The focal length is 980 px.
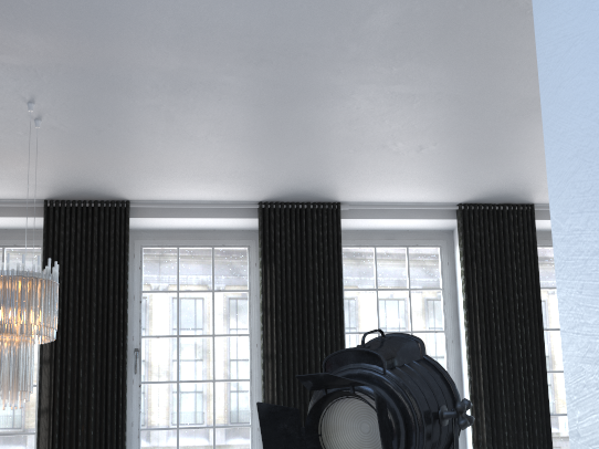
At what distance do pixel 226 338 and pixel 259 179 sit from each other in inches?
54.9

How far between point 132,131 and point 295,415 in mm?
4013

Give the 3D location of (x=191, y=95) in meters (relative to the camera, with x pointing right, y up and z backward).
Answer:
(-0.58, 0.69, -5.41)

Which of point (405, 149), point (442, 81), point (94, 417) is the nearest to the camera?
point (442, 81)

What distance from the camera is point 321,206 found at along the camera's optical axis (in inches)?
292

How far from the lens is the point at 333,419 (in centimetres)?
223

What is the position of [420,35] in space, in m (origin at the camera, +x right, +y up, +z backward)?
(0.58, 0.91, -4.73)

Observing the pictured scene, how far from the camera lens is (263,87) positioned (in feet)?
17.5

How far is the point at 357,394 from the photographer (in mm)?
2192

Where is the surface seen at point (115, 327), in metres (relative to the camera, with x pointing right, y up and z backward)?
(-1.29, -0.73, -7.06)

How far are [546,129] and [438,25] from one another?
1894 millimetres

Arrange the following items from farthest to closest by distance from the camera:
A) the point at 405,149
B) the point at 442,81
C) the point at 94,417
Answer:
the point at 94,417 > the point at 405,149 > the point at 442,81

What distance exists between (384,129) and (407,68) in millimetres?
906

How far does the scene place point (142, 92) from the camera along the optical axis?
5363 millimetres

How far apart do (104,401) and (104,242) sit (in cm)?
115

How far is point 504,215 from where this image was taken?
755 cm

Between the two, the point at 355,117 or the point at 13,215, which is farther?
the point at 13,215

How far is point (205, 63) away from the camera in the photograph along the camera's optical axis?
5016 mm

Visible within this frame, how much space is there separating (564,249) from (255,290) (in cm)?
506

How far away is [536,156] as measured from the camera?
256 inches

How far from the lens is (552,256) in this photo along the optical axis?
7.98m

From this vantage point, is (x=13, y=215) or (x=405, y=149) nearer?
(x=405, y=149)

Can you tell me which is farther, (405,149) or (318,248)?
(318,248)
